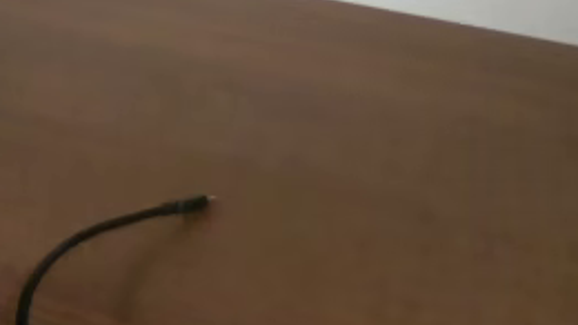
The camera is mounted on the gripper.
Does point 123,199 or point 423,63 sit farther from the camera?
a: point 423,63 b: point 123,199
a

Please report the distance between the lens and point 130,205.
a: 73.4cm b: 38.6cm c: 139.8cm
b

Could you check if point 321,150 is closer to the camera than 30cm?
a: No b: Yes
a

